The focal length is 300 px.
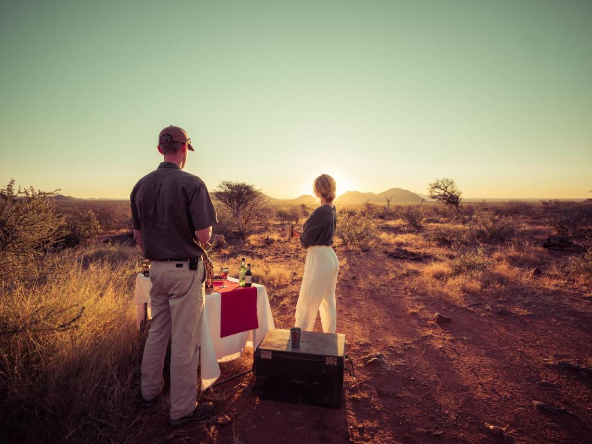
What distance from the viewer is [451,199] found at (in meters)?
24.0

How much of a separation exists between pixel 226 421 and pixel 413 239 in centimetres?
1312

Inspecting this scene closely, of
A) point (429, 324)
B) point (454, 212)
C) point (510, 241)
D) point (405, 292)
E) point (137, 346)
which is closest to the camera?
point (137, 346)

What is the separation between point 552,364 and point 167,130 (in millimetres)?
5285

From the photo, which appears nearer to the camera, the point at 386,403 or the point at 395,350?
the point at 386,403

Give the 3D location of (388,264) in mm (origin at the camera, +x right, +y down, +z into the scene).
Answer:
(3006, 1379, 9552)

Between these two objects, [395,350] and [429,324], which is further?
[429,324]

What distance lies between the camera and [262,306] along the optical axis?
3.76 metres

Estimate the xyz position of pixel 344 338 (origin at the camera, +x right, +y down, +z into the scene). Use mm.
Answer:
(528, 1262, 3212)

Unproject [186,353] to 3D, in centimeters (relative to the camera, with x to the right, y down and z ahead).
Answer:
(-98, 118, 270)

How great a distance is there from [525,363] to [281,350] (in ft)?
10.9

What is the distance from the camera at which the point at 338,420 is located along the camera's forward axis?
289 centimetres

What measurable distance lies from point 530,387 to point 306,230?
3152mm

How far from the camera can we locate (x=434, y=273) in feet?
25.8

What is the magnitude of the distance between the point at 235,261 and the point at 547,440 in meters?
8.06

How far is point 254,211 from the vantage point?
20.4 metres

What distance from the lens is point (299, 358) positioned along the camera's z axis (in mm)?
2944

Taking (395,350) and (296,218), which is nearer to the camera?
(395,350)

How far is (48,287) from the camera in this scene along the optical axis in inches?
158

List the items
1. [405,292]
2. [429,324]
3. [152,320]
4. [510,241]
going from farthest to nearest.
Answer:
[510,241], [405,292], [429,324], [152,320]

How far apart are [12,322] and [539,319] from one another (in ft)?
24.2

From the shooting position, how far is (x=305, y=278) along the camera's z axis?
3730 mm

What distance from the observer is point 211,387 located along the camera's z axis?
3.39 metres
